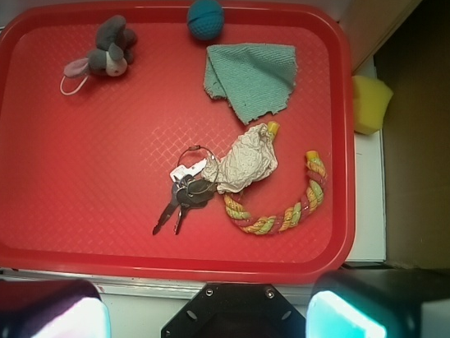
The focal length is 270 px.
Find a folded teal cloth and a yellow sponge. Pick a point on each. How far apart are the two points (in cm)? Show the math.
Folded teal cloth: at (254, 76), depth ≈ 26.6 cm
Yellow sponge: at (370, 103), depth ≈ 25.7 cm
Offset in the image plane ≈ 11.8 cm
Depth offset = 26.6 - 25.7 = 0.9 cm
Total distance = √(offset in the image plane² + depth offset²) = √(11.8² + 0.9²) = 11.8 cm
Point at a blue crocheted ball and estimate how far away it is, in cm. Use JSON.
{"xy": [204, 18], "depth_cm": 26.3}
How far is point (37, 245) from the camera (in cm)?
27.1
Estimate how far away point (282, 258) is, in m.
0.262
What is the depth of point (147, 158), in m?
0.277
